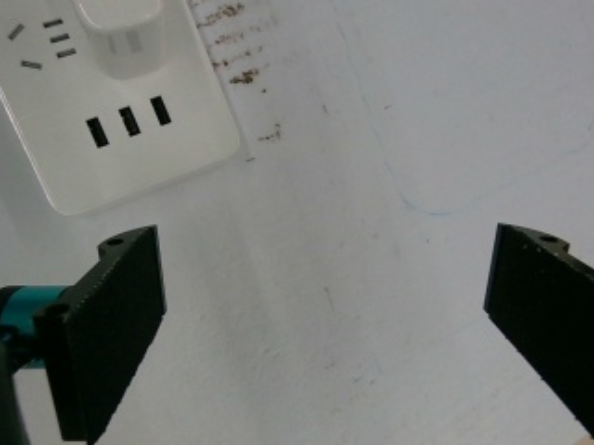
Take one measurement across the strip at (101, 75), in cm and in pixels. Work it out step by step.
True size ≈ 8.5 cm
Edge pixels: (9, 113), (199, 35)
Size in the image = √((199 − 9)² + (113 − 35)²) = 205 px
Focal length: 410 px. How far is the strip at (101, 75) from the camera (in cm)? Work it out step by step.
Depth = focal length × true size ÷ size in the image = 410 × 8.5 ÷ 205 = 17.0 cm
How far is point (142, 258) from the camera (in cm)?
9.3
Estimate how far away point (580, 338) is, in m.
0.07
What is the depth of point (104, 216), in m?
0.20
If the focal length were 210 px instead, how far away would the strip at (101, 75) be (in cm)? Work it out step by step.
Depth = focal length × true size ÷ size in the image = 210 × 8.5 ÷ 205 = 8.7 cm
